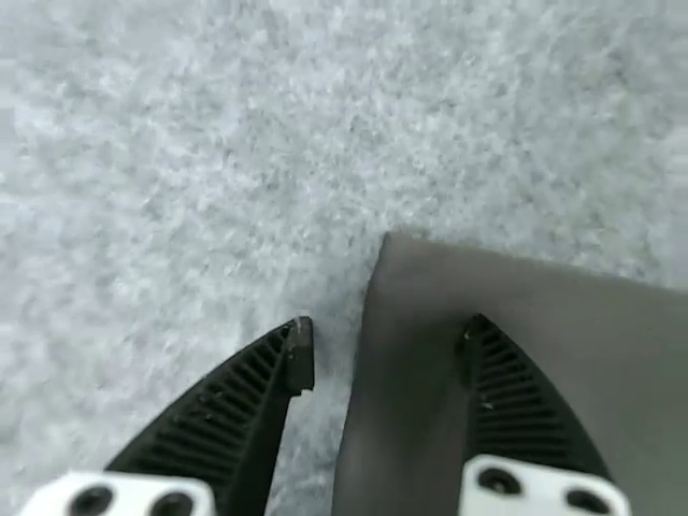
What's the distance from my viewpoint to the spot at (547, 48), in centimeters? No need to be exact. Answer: approximately 11 cm
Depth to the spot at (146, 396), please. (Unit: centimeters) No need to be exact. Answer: approximately 12 cm
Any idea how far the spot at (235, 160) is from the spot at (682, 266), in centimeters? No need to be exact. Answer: approximately 12 cm
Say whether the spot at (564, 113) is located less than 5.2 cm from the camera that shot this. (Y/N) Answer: N
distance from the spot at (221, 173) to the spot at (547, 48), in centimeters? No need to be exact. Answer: approximately 8 cm
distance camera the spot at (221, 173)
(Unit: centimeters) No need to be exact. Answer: approximately 11 cm
